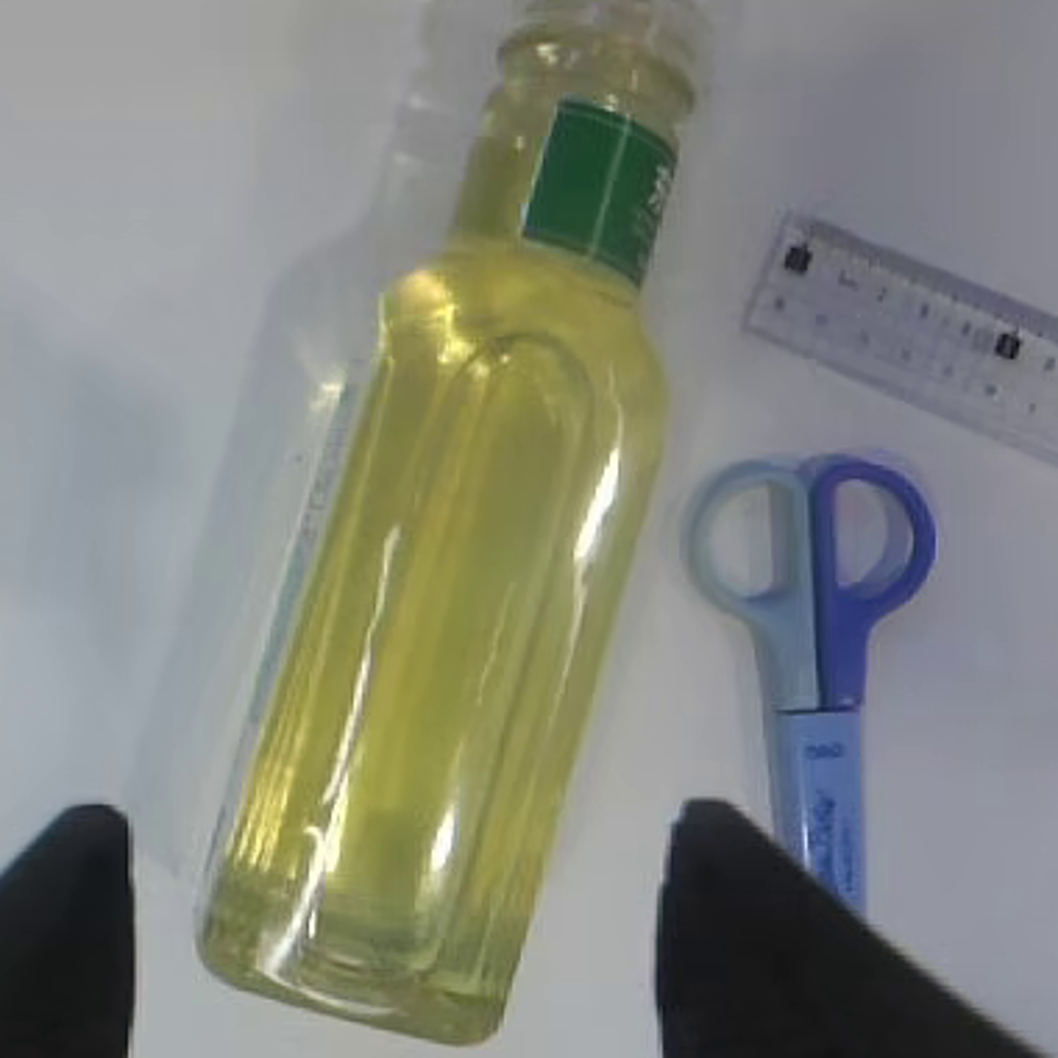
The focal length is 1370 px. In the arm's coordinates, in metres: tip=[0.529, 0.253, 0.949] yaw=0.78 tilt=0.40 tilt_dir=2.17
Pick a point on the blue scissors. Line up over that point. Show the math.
Blue scissors: at (811, 625)
Spot straight below the gripper: (333, 736)
Gap right in the picture ≈ 0.107 m
Gap up in the picture ≈ 0.019 m
Picture right, in the arm's axes = (cos(yaw), sin(yaw)) = (cos(0.78), sin(0.78)) = (0.711, 0.703)
Picture up, in the arm's axes = (-sin(yaw), cos(yaw)) = (-0.703, 0.711)
Move = gap right · picture right + gap up · picture up = 0.107 · (0.711, 0.703) + 0.019 · (-0.703, 0.711) = (0.063, 0.089) m
Target = tip + move = (0.529, 0.253) + (0.063, 0.089) = (0.592, 0.342) m
Length of the move = √(0.063² + 0.089²) = 0.109 m
Already lined up (within 0.02 m)? 0.109 ≥ 0.02, so no
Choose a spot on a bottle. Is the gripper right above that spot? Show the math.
Bottle: at (430, 677)
Spot straight below the gripper: (333, 736)
Gap right in the picture ≈ 0.017 m
Gap up in the picture ≈ 0.010 m
Picture right, in the arm's axes = (cos(yaw), sin(yaw)) = (cos(0.78), sin(0.78)) = (0.711, 0.703)
Picture up, in the arm's axes = (-sin(yaw), cos(yaw)) = (-0.703, 0.711)
Move = gap right · picture right + gap up · picture up = 0.017 · (0.711, 0.703) + 0.010 · (-0.703, 0.711) = (0.005, 0.019) m
Target = tip + move = (0.529, 0.253) + (0.005, 0.019) = (0.534, 0.272) m
Length of the move = √(0.005² + 0.019²) = 0.01965 m
Lined up (within 0.02 m)? 0.01965 < 0.02, so yes
